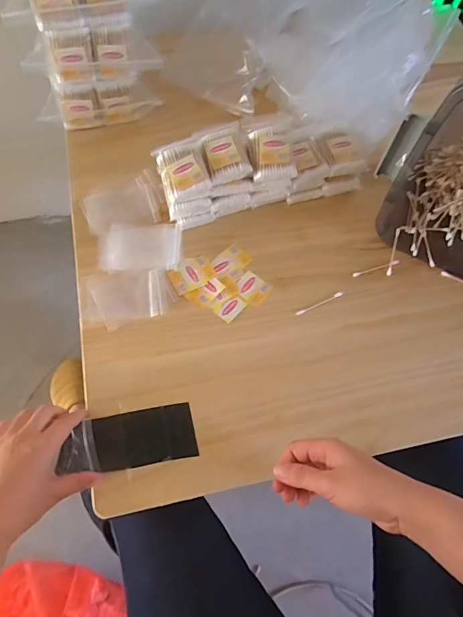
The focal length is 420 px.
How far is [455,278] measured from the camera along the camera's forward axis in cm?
58.3

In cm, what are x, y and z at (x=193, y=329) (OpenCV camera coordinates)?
(-5.0, 2.7, 53.9)

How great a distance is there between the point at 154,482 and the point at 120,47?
22.33 inches

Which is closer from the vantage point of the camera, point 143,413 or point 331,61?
point 143,413

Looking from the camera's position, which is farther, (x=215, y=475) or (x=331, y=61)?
(x=331, y=61)

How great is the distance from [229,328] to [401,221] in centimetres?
29.8

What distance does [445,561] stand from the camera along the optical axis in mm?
330

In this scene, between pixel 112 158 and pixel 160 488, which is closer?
pixel 160 488

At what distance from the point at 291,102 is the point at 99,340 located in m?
0.472

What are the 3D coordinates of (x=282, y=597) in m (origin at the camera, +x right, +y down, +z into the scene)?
(0.103, 0.589, 0.852)

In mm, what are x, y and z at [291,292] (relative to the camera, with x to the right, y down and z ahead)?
(81, -22, 567)

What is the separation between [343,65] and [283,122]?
132 mm

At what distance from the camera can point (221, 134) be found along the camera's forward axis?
566 mm

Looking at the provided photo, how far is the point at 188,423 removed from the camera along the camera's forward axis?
0.494m

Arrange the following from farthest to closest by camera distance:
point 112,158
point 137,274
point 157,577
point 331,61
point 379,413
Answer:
point 112,158, point 331,61, point 137,274, point 379,413, point 157,577

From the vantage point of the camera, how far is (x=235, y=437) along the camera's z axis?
1.611 ft

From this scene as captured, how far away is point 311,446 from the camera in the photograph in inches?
16.05

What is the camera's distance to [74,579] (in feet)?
2.268

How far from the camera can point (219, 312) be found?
551 mm

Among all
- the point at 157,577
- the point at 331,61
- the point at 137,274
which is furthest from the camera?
the point at 331,61

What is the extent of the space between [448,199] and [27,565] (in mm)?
934

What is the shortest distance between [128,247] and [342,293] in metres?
0.302

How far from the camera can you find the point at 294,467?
1.300ft
